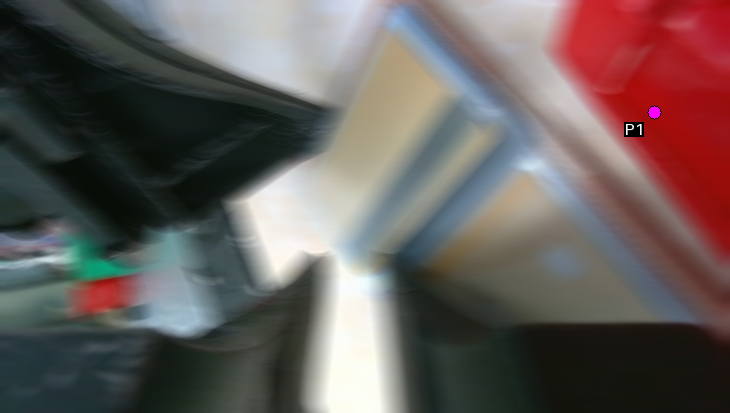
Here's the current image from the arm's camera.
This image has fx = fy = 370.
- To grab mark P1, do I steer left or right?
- right
